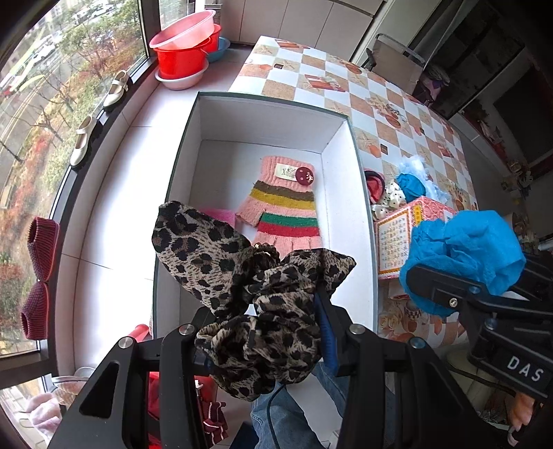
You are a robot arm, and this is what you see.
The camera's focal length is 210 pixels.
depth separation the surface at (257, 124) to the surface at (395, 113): 16.4cm
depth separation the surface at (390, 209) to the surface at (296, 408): 8.5cm
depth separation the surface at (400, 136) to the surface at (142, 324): 26.1cm
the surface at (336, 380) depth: 44.9cm
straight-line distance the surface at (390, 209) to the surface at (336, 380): 45.4cm
